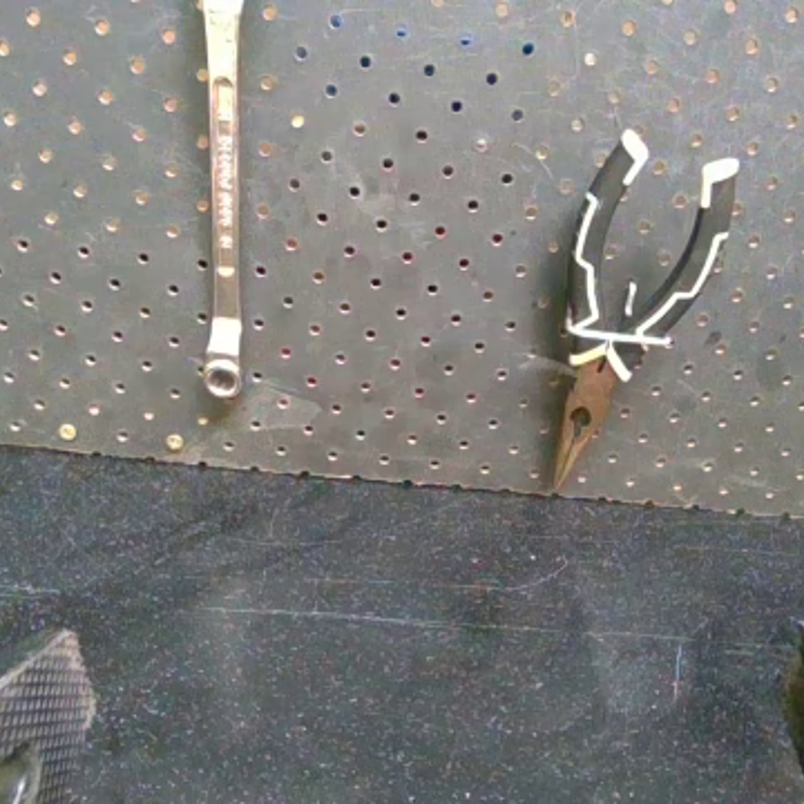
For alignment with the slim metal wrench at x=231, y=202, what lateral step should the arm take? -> left by 96 mm
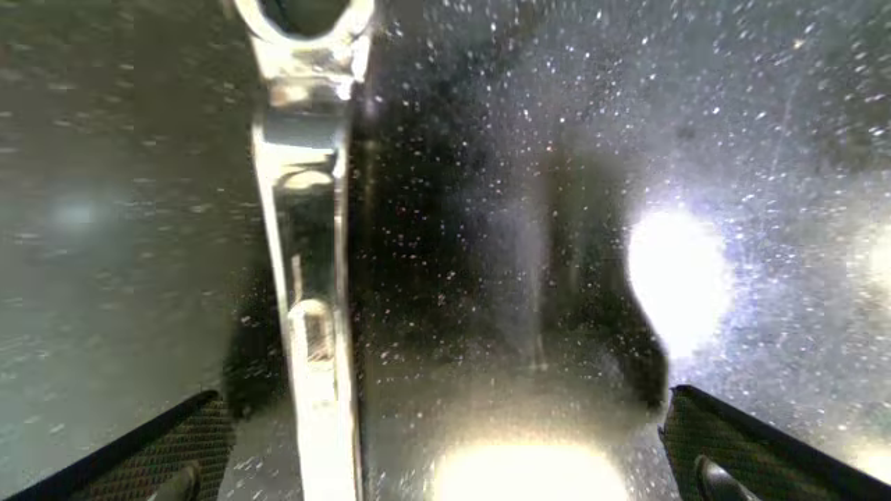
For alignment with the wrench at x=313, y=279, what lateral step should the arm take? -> left by 26 mm
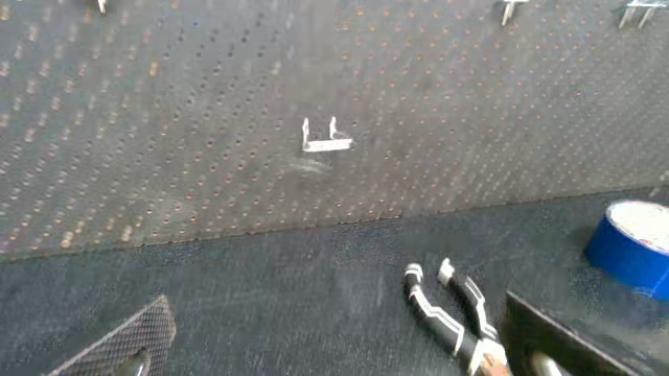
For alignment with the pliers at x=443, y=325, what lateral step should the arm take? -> right by 81 mm
